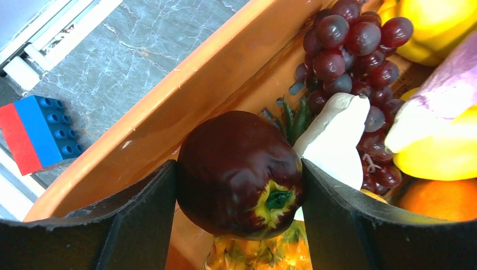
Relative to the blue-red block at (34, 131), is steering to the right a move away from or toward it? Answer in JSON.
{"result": "away from"}

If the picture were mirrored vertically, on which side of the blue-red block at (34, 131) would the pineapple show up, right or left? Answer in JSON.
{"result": "right"}

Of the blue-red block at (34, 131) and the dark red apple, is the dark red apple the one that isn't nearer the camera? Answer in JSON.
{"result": "no"}

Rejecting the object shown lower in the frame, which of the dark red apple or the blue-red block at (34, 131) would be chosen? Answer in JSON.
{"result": "the blue-red block"}

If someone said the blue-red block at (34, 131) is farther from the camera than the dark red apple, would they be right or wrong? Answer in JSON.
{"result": "right"}

